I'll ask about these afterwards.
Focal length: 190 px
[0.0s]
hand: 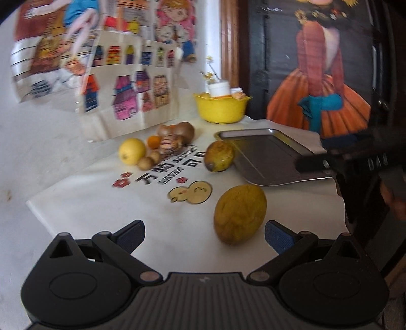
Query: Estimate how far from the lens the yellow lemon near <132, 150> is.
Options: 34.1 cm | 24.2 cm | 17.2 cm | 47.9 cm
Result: 34.1 cm
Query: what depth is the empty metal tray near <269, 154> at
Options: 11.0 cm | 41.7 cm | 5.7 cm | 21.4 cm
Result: 41.7 cm
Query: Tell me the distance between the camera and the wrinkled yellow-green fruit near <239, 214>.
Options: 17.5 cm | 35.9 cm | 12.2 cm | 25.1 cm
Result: 17.5 cm
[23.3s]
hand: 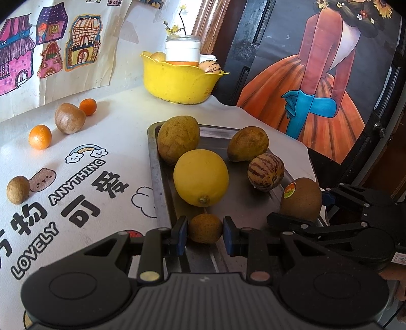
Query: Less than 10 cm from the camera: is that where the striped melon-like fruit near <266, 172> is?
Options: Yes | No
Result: No
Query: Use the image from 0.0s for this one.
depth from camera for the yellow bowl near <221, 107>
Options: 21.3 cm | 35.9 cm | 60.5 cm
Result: 60.5 cm
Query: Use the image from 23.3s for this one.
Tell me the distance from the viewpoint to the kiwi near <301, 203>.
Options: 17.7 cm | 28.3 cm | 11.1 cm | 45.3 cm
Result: 17.7 cm
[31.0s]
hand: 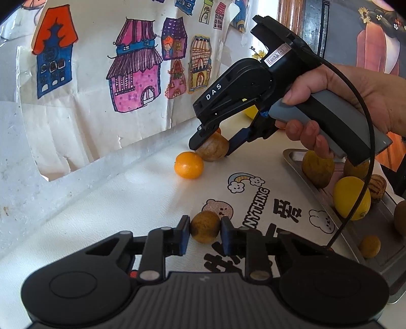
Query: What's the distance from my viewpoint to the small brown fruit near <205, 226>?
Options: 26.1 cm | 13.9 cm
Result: 13.9 cm
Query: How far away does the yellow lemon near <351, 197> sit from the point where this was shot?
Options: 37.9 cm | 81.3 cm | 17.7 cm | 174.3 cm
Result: 17.7 cm
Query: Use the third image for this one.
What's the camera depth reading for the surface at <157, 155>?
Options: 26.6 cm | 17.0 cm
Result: 26.6 cm
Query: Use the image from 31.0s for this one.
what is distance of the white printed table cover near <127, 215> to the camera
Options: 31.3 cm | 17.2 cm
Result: 17.2 cm
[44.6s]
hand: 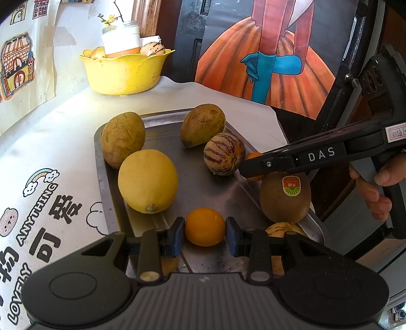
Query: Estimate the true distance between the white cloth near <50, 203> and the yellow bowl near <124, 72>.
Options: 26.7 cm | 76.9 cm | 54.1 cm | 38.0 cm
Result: 26.7 cm
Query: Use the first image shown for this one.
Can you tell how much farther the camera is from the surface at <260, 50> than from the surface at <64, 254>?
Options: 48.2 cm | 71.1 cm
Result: 71.1 cm
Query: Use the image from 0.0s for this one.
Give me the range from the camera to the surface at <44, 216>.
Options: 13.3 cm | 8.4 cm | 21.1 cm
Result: 21.1 cm
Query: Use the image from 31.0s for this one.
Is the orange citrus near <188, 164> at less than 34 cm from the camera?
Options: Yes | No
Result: Yes
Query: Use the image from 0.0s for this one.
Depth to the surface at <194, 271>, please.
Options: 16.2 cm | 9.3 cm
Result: 16.2 cm
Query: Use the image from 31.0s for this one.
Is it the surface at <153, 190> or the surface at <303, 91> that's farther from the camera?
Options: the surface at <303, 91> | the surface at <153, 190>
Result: the surface at <153, 190>
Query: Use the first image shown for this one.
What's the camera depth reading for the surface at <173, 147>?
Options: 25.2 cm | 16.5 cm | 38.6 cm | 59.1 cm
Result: 38.6 cm
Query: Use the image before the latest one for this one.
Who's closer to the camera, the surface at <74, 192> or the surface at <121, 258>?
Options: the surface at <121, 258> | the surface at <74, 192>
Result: the surface at <121, 258>
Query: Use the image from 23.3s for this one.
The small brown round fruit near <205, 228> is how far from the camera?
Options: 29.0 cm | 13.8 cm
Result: 13.8 cm
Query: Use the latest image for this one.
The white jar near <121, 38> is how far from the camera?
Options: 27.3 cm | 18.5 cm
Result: 27.3 cm
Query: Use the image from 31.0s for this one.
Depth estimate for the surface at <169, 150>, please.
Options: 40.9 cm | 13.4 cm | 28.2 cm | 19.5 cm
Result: 28.2 cm
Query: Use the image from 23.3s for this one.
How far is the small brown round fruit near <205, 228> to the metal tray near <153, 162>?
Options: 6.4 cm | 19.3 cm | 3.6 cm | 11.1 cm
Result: 11.1 cm
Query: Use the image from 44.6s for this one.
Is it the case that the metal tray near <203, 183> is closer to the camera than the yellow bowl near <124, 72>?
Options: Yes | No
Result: Yes
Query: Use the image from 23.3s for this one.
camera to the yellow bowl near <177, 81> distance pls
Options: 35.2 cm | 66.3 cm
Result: 35.2 cm
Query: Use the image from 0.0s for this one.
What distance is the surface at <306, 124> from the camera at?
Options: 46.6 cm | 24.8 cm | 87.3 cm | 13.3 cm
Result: 87.3 cm
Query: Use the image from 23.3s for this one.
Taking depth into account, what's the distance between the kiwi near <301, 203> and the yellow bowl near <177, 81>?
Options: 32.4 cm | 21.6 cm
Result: 32.4 cm
